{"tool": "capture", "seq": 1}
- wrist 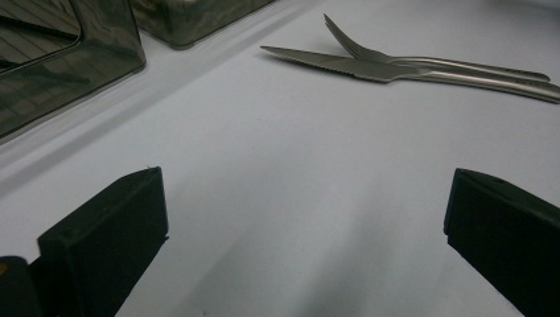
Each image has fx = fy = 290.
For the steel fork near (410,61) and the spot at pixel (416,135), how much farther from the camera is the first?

1.7in

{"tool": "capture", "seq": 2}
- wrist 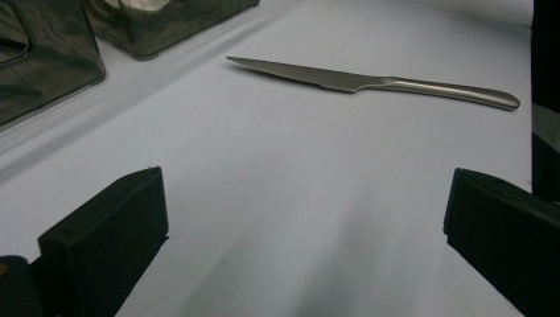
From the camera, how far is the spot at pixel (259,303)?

4.6in

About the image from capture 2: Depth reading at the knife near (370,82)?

8.7in

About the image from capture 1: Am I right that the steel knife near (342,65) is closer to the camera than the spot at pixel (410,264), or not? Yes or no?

no

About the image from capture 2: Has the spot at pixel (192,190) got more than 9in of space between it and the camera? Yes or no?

no

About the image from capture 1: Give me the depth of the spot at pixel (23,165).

5.6in

